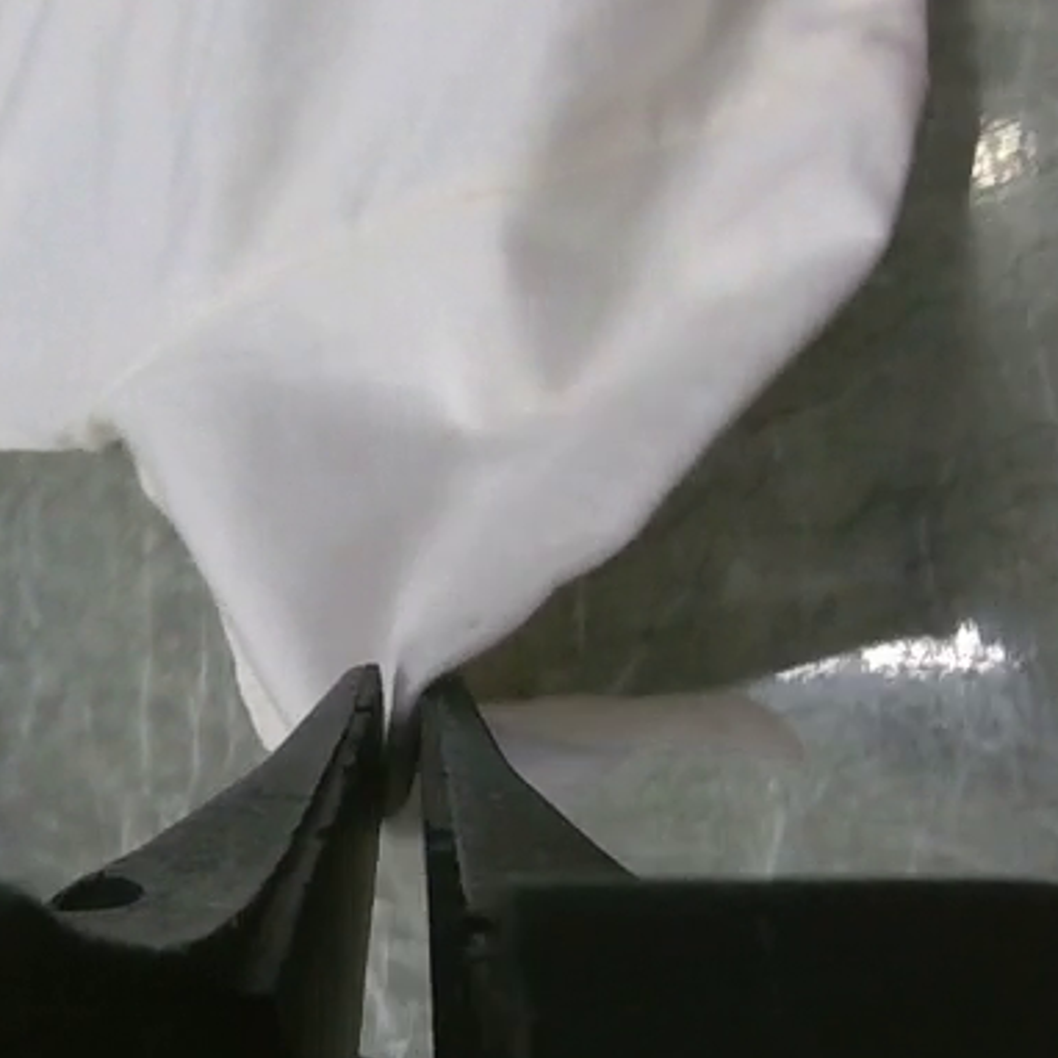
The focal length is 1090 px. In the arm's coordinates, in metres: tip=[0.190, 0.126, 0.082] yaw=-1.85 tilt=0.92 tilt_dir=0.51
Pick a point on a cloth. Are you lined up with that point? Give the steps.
Cloth: pixel (414, 217)
Going straight down, the gripper lands at: (698, 570)
Error right in the picture ≈ -0.067 m
Error up in the picture ≈ 0.063 m
Picture right, in the arm's axes = (cos(yaw), sin(yaw)) = (cos(-1.85), sin(-1.85)) = (-0.276, -0.961)
Picture up, in the arm's axes = (-sin(yaw), cos(yaw)) = (0.961, -0.276)
Move = error right × picture right + error up × picture up = -0.067 × (-0.276, -0.961) + 0.063 × (0.961, -0.276) = (0.079, 0.047) m
Goal = tip + move = (0.190, 0.126) + (0.079, 0.047) = (0.269, 0.173) m
Length of the move = √(0.079² + 0.047²) = 0.092 m
Lined up (within 0.02 m)? 0.092 ≥ 0.02, so no
